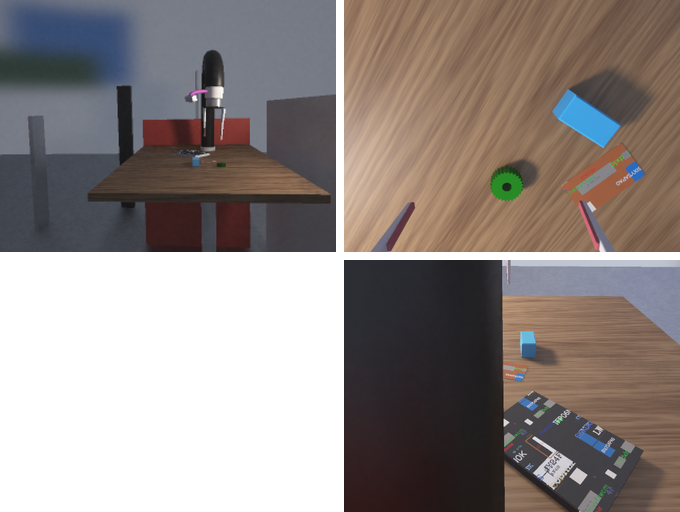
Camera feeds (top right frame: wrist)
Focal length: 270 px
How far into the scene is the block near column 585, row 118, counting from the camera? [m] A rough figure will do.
0.26 metres.

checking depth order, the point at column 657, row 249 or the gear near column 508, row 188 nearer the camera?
The gear near column 508, row 188.

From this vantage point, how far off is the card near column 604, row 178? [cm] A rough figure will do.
32 centimetres.

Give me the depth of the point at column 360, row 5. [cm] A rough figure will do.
25 centimetres.

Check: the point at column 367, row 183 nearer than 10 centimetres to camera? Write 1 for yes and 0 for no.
0

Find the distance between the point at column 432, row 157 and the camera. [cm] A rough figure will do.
30 centimetres.

